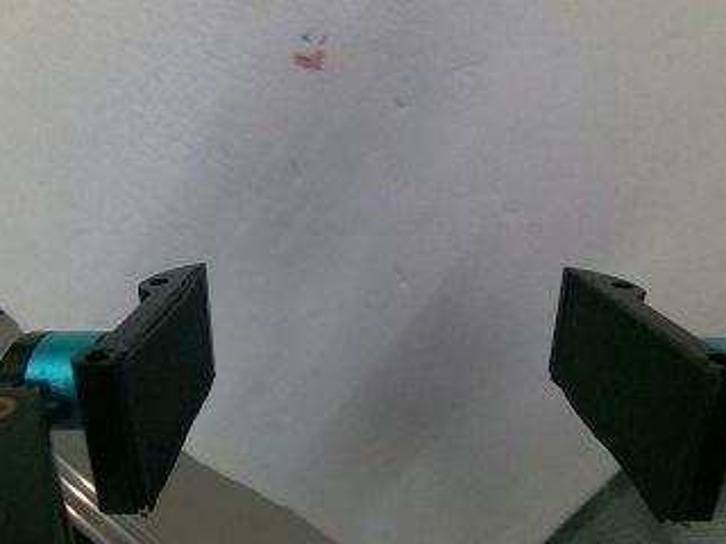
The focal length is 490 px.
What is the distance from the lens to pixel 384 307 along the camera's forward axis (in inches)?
5.96

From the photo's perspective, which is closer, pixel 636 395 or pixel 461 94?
pixel 636 395

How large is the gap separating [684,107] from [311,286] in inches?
4.41

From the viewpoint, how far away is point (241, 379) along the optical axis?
161mm

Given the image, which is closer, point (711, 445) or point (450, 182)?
point (711, 445)

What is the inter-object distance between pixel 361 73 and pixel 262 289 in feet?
0.233

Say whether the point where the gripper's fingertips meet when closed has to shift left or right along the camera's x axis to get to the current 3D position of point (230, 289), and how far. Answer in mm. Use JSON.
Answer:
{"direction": "left", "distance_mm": 46}

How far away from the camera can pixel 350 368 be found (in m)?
0.156

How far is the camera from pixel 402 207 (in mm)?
146

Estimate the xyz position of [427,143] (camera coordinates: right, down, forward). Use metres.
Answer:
(0.018, -0.037, 0.142)

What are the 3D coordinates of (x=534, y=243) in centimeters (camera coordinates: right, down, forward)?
(4.8, -0.8, 14.3)

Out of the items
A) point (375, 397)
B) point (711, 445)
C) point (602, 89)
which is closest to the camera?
point (711, 445)

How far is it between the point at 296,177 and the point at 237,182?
0.019 m

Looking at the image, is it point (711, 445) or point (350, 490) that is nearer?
point (711, 445)

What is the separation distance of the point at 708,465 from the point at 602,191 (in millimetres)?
86

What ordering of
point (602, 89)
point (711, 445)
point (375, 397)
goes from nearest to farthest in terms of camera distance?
point (711, 445) → point (602, 89) → point (375, 397)

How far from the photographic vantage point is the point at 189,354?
9.0cm

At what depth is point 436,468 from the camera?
158 mm

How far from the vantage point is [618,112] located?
0.439ft

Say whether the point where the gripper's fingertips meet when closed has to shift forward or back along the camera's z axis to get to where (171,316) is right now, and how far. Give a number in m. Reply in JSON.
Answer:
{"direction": "back", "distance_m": 0.031}

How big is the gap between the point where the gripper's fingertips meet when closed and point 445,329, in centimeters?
4.4

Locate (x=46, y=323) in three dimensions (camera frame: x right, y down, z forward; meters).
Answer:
(-0.113, 0.018, 0.168)

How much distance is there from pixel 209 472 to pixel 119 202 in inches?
3.84

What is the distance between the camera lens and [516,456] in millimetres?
154

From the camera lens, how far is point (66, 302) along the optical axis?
165 millimetres

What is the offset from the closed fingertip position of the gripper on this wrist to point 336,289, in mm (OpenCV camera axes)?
(-11, -2, 38)

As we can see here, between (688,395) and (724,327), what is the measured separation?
0.090m
